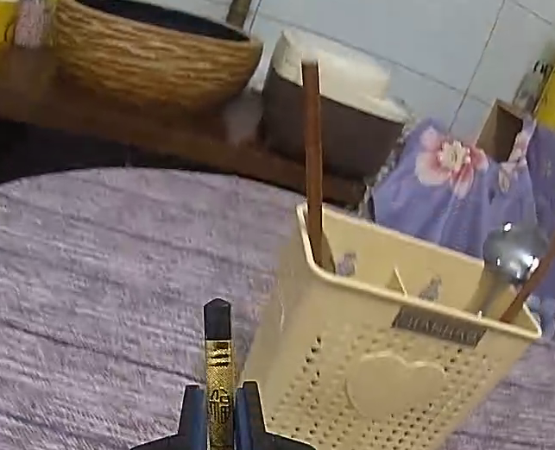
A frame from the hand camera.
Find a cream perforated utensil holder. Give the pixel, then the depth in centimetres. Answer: x=381, y=368, 25.9 centimeters
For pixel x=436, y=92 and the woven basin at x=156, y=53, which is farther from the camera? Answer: pixel x=436, y=92
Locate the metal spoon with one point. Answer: x=514, y=252
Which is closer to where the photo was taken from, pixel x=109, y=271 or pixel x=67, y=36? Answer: pixel x=109, y=271
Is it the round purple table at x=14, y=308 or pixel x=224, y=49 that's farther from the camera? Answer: pixel x=224, y=49
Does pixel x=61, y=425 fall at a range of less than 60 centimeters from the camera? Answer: yes
